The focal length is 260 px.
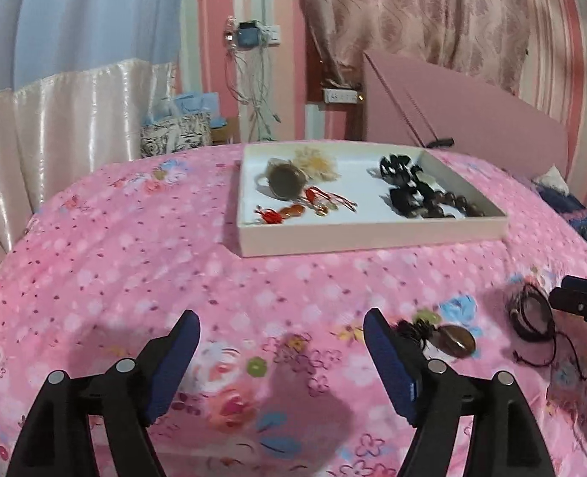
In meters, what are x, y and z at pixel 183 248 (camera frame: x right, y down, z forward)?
(-0.107, 0.009, 0.241)

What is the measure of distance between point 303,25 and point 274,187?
97.8 centimetres

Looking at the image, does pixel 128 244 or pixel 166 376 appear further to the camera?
pixel 128 244

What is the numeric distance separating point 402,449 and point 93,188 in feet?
1.672

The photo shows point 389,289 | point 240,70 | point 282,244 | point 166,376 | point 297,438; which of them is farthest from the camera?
point 240,70

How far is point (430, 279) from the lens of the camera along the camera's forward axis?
0.702 ft

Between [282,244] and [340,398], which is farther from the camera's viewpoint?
[282,244]

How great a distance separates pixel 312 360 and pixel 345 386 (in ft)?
0.090

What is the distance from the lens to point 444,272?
0.725 ft

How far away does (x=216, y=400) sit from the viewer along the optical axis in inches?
5.01

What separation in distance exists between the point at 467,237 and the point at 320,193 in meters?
0.183

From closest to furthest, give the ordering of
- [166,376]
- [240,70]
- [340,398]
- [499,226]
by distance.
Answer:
[166,376]
[340,398]
[499,226]
[240,70]

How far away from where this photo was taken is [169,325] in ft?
0.554

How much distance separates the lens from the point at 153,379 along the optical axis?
0.206ft

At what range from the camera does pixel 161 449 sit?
95 millimetres

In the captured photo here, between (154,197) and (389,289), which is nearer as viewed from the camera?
(389,289)

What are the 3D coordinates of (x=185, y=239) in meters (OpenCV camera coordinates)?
(-0.109, 0.000, 0.253)

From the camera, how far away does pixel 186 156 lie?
428mm

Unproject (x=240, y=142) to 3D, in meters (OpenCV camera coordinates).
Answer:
(-0.234, -0.431, 1.103)

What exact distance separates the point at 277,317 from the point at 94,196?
13.76 inches

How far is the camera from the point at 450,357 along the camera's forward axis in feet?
0.489

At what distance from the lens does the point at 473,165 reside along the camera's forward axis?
49.2 centimetres
